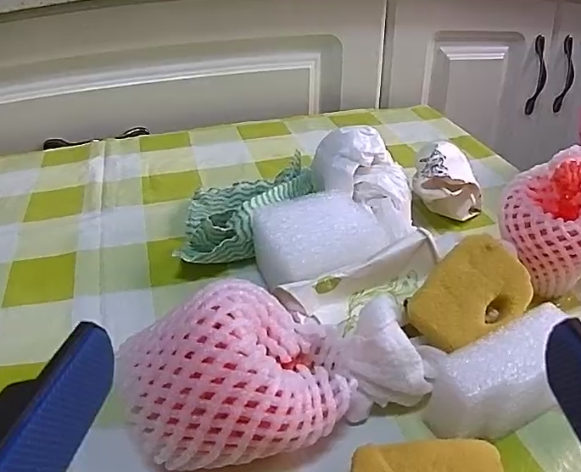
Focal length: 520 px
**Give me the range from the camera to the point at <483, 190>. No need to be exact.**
47 cm.

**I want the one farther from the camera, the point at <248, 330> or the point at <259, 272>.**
The point at <259, 272>.

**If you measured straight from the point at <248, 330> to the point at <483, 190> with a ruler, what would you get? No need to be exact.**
33 cm.

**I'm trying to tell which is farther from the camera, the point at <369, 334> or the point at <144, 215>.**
The point at <144, 215>.

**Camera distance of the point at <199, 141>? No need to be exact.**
56 cm.

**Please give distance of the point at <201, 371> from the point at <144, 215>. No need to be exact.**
25 cm.

